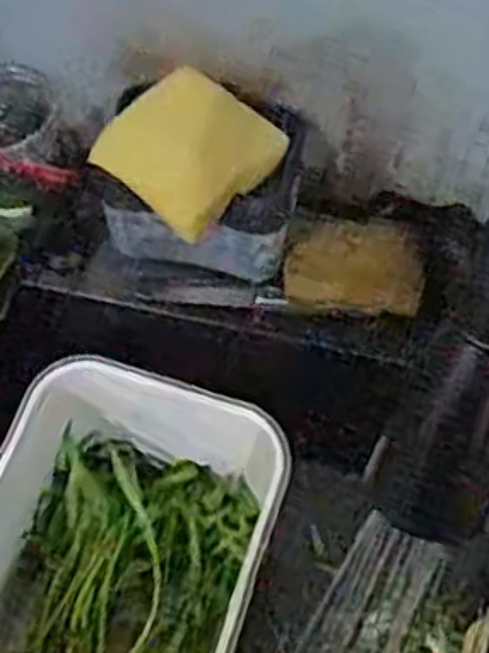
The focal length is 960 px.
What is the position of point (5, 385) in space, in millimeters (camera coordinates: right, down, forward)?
(-171, 41, 695)

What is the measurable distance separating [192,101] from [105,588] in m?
0.38

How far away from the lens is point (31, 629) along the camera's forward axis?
76.0cm

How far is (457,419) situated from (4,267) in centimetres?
35.6

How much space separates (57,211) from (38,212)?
0.046ft

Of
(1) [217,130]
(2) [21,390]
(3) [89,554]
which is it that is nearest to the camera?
(1) [217,130]

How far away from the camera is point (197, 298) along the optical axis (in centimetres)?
70.7

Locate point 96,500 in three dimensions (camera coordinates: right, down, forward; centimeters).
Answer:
(-11.5, 13.3, 76.6)

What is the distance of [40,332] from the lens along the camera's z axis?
704 millimetres

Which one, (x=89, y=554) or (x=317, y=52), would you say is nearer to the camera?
(x=317, y=52)

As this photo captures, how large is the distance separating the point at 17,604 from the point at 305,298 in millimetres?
327

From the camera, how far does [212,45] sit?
0.66 m

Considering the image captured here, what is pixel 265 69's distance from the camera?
65.7 cm

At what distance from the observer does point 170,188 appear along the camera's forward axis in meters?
0.63

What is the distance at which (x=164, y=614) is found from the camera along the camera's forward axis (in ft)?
2.58

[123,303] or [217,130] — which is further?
[123,303]

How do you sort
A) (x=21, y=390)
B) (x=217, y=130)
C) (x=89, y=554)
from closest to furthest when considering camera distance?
(x=217, y=130), (x=21, y=390), (x=89, y=554)

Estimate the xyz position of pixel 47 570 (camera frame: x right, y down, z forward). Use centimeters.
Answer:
(-15.2, 18.6, 76.3)

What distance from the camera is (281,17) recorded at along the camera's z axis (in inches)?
25.36

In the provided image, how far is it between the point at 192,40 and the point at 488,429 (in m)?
0.36

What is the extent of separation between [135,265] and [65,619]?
27.9 cm

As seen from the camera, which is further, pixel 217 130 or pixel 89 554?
pixel 89 554

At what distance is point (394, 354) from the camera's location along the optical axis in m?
0.71
